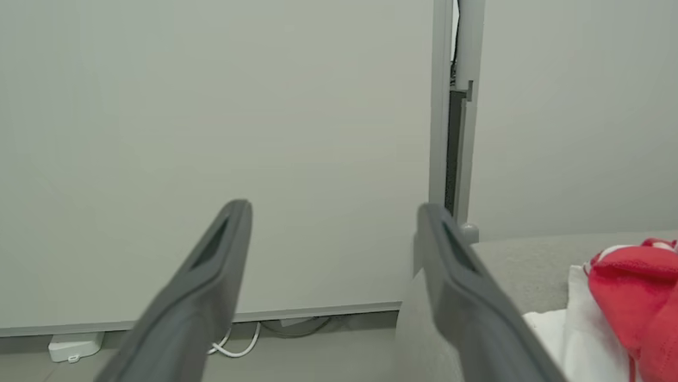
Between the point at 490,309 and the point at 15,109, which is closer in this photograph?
the point at 490,309

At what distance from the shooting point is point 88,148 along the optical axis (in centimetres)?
69.3

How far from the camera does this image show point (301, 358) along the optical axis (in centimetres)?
81.5

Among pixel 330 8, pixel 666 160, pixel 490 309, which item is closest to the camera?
pixel 490 309

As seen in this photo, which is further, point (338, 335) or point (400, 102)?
point (338, 335)

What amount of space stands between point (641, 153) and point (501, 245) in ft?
1.465

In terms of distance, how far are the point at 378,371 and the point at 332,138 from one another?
43.6cm

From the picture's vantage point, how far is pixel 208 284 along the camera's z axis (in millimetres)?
82

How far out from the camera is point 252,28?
25.15 inches

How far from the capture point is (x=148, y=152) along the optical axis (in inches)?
27.59

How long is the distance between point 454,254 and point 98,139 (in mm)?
738

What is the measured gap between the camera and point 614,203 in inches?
30.72

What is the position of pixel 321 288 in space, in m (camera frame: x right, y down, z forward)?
(-0.036, 0.190, 0.816)

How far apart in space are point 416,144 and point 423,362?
1.349 feet

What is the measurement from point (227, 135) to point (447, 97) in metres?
0.370

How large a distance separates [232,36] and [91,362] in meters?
0.692

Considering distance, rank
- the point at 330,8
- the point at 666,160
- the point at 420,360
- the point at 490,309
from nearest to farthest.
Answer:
1. the point at 490,309
2. the point at 420,360
3. the point at 330,8
4. the point at 666,160

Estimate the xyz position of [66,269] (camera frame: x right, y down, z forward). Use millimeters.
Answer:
(-510, 147, 773)

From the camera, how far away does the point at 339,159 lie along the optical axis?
2.371 ft

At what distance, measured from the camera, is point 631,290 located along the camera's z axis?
0.937ft

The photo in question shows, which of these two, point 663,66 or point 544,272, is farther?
point 663,66

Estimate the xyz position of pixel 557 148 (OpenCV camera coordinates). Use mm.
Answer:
(382, -73, 736)

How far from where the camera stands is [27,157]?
0.692 meters
